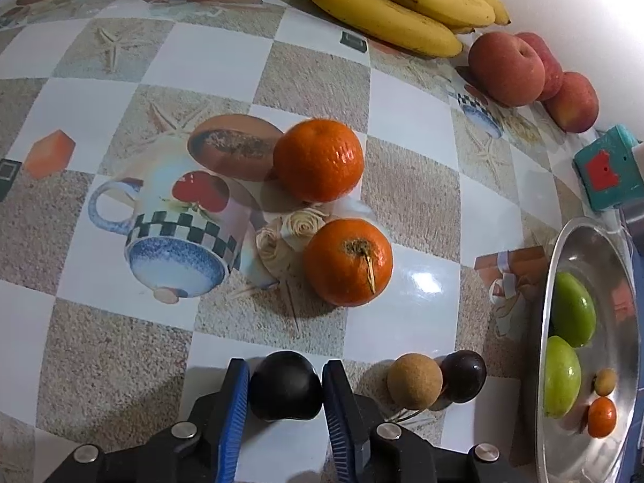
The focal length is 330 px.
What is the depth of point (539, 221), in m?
0.198
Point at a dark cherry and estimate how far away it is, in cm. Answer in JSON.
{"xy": [464, 376], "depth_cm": 13.9}
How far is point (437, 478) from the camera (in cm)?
6.6
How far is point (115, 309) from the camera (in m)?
0.129
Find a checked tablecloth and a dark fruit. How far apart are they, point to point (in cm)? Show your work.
Checked tablecloth: at (8, 237), depth: about 12.1 cm
Dark fruit: at (285, 387), depth: about 11.5 cm
Difference across the image: about 15.0 cm
Depth difference = 12.1 - 11.5 = 0.6 cm
Distance = sqrt(difference across the image^2 + depth difference^2) = sqrt(15.0^2 + 0.6^2) = 15.0 cm
